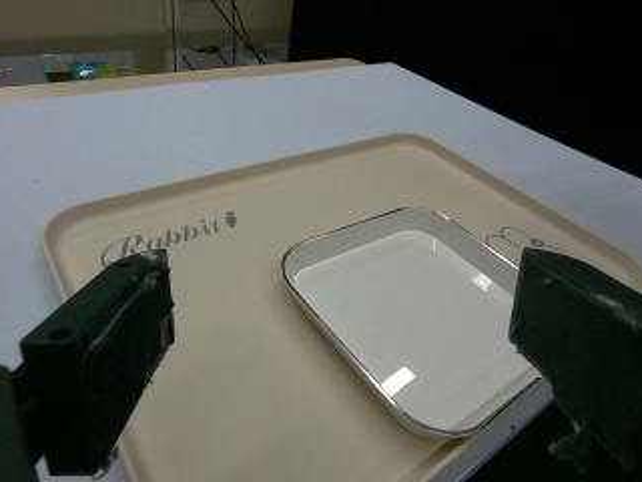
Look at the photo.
- I'd like the distance from the camera to the spot at pixel (85, 145). Roughly is fine. Use a full sentence.
- The picture puts the spot at pixel (85, 145) at a depth of 392 millimetres.
- In three-dimensional space, how far apart are the spot at pixel (430, 147) and the spot at pixel (354, 203)? Roughly is fine. Use a full sentence.
- The spot at pixel (354, 203) lies at a distance from the spot at pixel (430, 147) of about 144 millimetres.
- Give the depth of the dish seen at (406, 310) relative to the camera. Roughly is fine. Use a full sentence.
- The estimated depth of the dish seen at (406, 310) from the camera is 289 millimetres.
